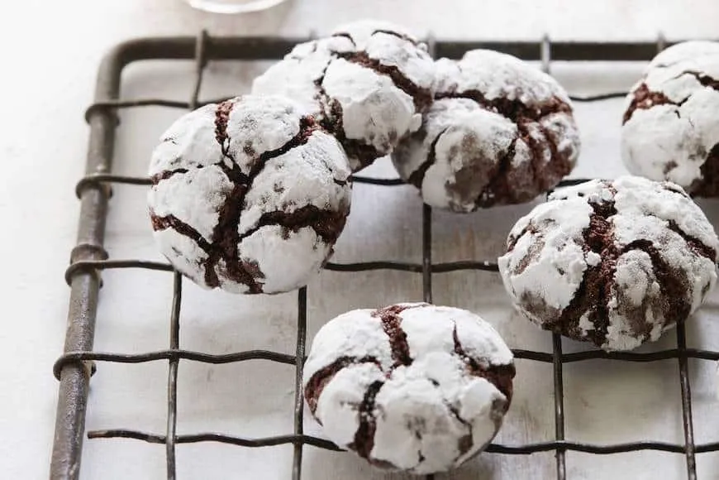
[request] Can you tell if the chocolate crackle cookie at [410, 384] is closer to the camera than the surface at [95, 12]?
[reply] Yep.
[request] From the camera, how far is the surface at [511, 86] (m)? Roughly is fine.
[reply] Roughly 0.41 m.
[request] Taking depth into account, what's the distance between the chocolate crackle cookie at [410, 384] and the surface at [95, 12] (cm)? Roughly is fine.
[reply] Roughly 22 cm.
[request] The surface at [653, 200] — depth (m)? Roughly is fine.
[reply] Roughly 0.39 m.
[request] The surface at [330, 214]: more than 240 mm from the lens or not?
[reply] Yep.
